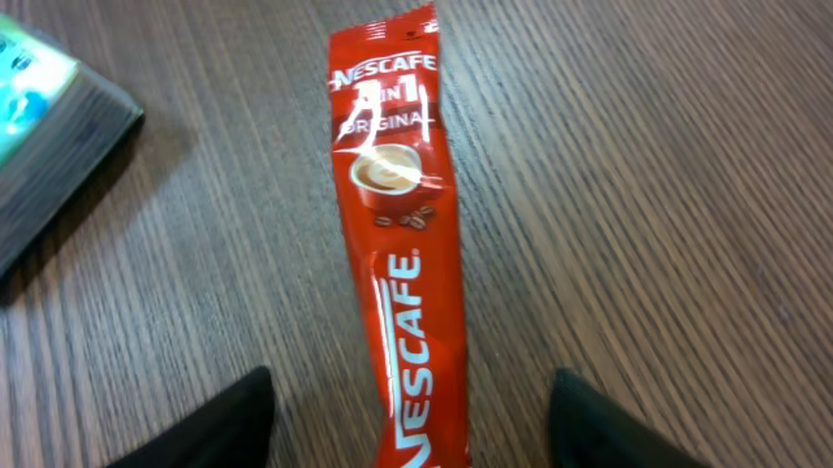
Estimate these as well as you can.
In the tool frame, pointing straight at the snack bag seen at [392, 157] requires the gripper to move up.
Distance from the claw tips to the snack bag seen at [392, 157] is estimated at 5.7 cm.
